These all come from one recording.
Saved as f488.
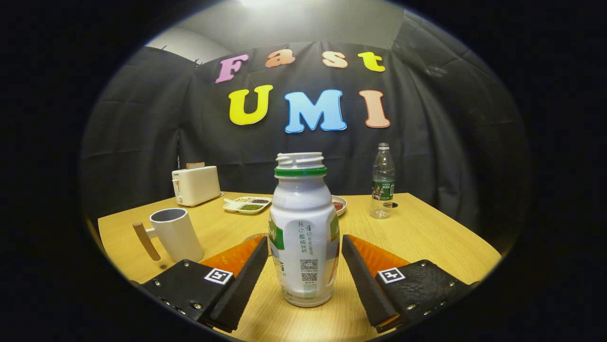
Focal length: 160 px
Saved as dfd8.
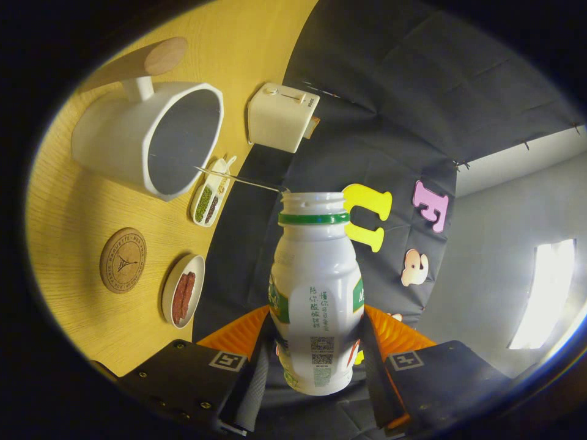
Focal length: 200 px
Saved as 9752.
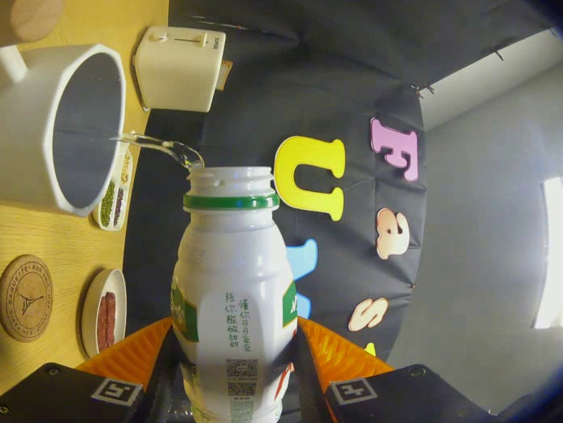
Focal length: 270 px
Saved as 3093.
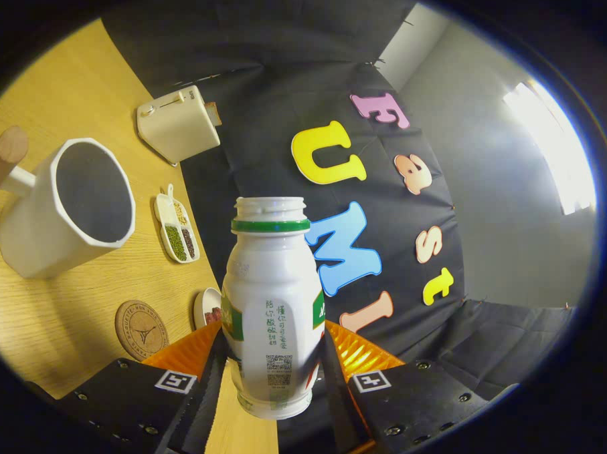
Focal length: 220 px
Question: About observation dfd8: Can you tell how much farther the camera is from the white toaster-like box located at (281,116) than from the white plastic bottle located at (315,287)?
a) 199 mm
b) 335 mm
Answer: b

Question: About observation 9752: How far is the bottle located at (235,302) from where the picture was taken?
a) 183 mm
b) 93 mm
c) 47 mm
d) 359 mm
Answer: b

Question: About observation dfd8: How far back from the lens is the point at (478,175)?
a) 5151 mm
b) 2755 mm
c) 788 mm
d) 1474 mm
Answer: d

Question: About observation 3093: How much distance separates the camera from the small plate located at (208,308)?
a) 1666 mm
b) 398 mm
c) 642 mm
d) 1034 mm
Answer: b

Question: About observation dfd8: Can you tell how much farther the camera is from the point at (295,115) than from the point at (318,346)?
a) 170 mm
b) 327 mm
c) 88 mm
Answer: b

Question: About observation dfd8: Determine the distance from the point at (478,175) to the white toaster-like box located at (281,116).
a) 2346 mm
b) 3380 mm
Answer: a

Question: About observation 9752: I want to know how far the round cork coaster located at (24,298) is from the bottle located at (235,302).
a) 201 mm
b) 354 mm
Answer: a

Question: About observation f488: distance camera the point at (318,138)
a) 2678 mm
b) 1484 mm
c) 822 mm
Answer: c

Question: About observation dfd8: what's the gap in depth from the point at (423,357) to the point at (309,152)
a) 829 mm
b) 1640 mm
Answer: a

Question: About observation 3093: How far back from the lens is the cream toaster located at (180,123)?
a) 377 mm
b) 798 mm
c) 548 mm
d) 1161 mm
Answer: a

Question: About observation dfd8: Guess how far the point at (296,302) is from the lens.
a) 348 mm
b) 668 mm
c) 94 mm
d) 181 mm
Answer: c

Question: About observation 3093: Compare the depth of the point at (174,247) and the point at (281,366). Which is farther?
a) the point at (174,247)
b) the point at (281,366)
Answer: a

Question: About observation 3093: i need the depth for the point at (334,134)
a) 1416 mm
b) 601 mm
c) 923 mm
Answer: c

